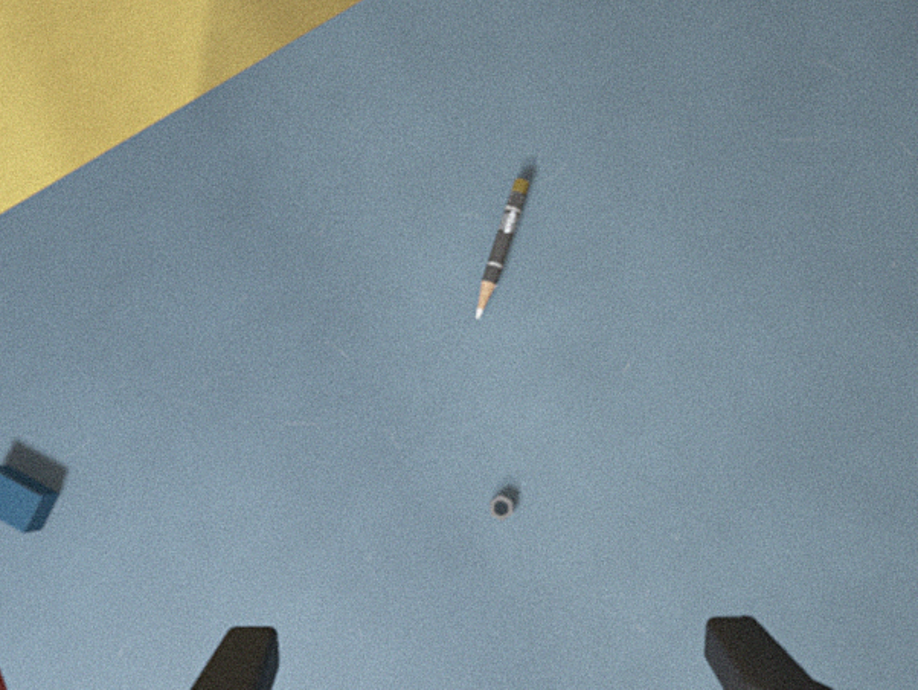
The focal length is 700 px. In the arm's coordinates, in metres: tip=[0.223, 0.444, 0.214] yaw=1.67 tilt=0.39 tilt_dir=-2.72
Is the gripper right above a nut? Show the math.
Nut: at (510, 504)
Spot straight below the gripper: (515, 509)
Offset right in the picture ≈ -0.003 m
Offset up in the picture ≈ 0.004 m
Picture right, in the arm's axes = (cos(yaw), sin(yaw)) = (cos(1.67), sin(1.67)) = (-0.099, 0.995)
Picture up, in the arm's axes = (-sin(yaw), cos(yaw)) = (-0.995, -0.099)
Move = offset right · picture right + offset up · picture up = -0.003 · (-0.099, 0.995) + 0.004 · (-0.995, -0.099) = (-0.004, -0.003) m
Target = tip + move = (0.223, 0.444) + (-0.004, -0.003) = (0.219, 0.441) m
Distance to move = √((-0.004)² + (-0.003)²) = 0.005 m
Lined up (within 0.02 m)? 0.005 < 0.02, so yes
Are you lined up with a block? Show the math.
Block: at (14, 498)
Spot straight below the gripper: (515, 509)
Offset right in the picture ≈ -0.310 m
Offset up in the picture ≈ 0.012 m
Picture right, in the arm's axes = (cos(yaw), sin(yaw)) = (cos(1.67), sin(1.67)) = (-0.099, 0.995)
Picture up, in the arm's axes = (-sin(yaw), cos(yaw)) = (-0.995, -0.099)
Move = offset right · picture right + offset up · picture up = -0.310 · (-0.099, 0.995) + 0.012 · (-0.995, -0.099) = (0.019, -0.310) m
Target = tip + move = (0.223, 0.444) + (0.019, -0.310) = (0.242, 0.134) m
Distance to move = √(0.019² + (-0.310)²) = 0.311 m
Lined up (within 0.02 m)? 0.311 ≥ 0.02, so no
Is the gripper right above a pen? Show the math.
Pen: at (502, 241)
Spot straight below the gripper: (515, 509)
Offset right in the picture ≈ -0.001 m
Offset up in the picture ≈ 0.162 m
Picture right, in the arm's axes = (cos(yaw), sin(yaw)) = (cos(1.67), sin(1.67)) = (-0.099, 0.995)
Picture up, in the arm's axes = (-sin(yaw), cos(yaw)) = (-0.995, -0.099)
Move = offset right · picture right + offset up · picture up = -0.001 · (-0.099, 0.995) + 0.162 · (-0.995, -0.099) = (-0.161, -0.017) m
Target = tip + move = (0.223, 0.444) + (-0.161, -0.017) = (0.062, 0.427) m
Distance to move = √((-0.161)² + (-0.017)²) = 0.162 m
Lined up (within 0.02 m)? 0.162 ≥ 0.02, so no
